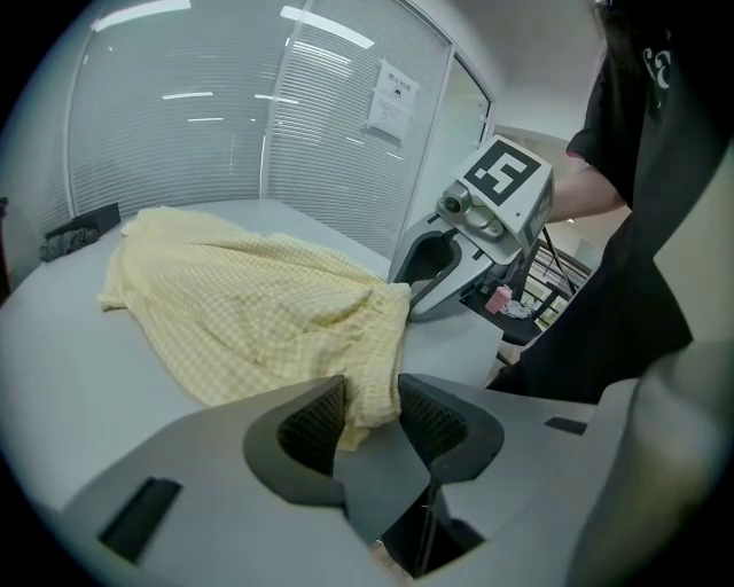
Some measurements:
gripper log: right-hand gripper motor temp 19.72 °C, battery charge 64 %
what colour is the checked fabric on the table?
pale yellow and white
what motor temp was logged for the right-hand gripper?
19.72 °C
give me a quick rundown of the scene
A checkered piece of fabric is spread over a pale table, with one gripper in the foreground at its near edge and a second gripper beside it on the right. A person in dark clothes stands at the right, with an arm reaching to the second gripper. Behind the table is a glass partition with blinds.
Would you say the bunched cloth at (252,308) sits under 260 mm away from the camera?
Yes.
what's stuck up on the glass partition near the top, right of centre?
a sheet of paper with printing on it
